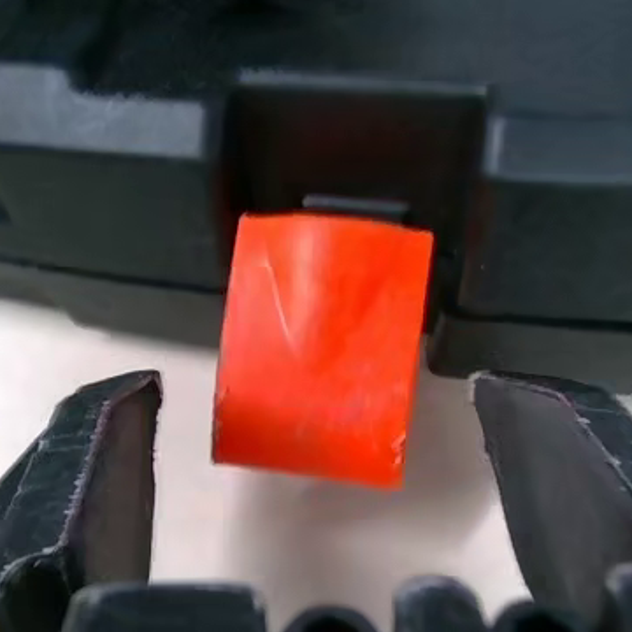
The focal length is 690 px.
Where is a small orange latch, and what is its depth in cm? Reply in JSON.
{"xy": [322, 346], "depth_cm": 9.3}
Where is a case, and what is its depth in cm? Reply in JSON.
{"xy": [631, 153], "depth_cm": 8.3}
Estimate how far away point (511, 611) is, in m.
0.058
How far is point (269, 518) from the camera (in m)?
0.127
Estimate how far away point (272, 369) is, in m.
0.094
